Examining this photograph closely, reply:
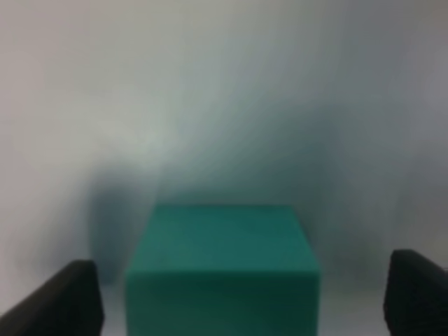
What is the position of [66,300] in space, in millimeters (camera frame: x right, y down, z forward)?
(-37, 31, 101)

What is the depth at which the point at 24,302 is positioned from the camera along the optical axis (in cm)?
9.4

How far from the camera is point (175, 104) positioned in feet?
0.426

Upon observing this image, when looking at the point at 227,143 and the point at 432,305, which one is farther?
the point at 227,143

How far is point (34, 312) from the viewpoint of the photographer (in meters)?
0.089

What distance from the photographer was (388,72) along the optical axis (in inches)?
5.10

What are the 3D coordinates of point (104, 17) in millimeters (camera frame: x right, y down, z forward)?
(-34, -43, 123)

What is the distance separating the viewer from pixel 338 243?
141 mm

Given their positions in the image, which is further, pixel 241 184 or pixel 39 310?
pixel 241 184

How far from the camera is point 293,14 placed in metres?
0.125

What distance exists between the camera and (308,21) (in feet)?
0.414

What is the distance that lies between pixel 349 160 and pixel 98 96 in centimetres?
8.0

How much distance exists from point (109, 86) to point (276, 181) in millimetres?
59

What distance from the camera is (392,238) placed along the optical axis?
0.462 ft

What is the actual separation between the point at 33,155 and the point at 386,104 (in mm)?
109

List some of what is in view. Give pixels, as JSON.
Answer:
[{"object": "green cube", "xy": [222, 245]}]
